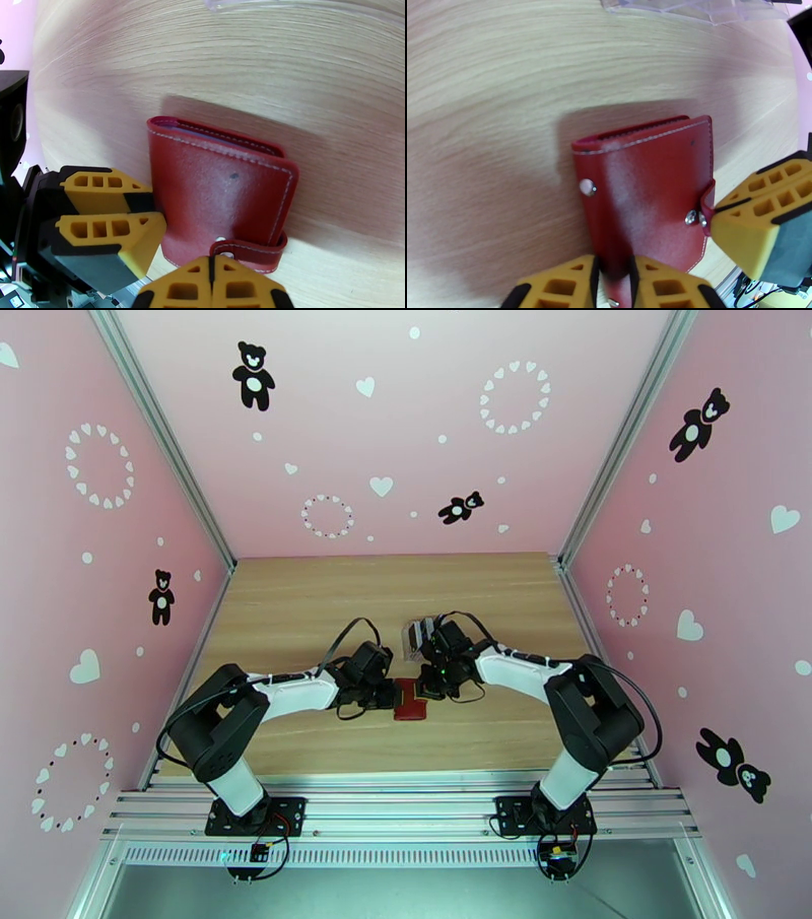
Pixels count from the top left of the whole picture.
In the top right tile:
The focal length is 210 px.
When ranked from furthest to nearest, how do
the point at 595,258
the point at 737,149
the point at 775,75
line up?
the point at 775,75 > the point at 737,149 > the point at 595,258

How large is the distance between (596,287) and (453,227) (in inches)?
2.66

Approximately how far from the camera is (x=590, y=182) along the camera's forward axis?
0.076 metres

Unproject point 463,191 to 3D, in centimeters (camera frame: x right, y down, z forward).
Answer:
(-5.5, 1.3, 6.4)

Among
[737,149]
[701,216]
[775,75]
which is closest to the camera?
[701,216]

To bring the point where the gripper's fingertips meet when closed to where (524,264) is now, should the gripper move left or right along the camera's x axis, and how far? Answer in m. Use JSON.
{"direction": "left", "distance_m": 0.041}

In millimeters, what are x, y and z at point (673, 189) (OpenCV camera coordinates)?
(30, 15, 96)

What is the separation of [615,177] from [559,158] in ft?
0.078

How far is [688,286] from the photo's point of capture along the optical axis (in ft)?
0.199

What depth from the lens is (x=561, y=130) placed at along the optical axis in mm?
81

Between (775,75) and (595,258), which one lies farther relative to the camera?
(775,75)

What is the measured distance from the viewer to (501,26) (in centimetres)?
6.0

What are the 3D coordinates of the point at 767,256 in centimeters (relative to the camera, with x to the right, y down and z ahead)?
(6.8, 4.3, 6.4)

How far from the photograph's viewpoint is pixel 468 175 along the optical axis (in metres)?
0.065

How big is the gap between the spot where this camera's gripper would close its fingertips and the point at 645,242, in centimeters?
1.7

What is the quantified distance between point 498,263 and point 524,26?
0.099 meters

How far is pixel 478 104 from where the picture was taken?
63mm

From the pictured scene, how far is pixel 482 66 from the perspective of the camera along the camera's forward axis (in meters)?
0.061

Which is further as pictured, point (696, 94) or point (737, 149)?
point (737, 149)

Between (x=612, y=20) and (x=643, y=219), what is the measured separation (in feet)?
0.300

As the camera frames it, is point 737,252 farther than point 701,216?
No

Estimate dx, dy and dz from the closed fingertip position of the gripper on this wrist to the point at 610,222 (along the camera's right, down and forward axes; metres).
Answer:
(-0.002, -0.023, -0.009)

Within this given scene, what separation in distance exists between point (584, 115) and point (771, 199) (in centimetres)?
9.2

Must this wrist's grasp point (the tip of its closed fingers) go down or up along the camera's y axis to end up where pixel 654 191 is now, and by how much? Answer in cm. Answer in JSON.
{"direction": "up", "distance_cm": 3.4}

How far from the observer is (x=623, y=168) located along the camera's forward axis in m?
0.078

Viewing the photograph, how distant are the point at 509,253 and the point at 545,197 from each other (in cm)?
3.1

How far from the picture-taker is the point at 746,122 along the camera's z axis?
0.526 feet
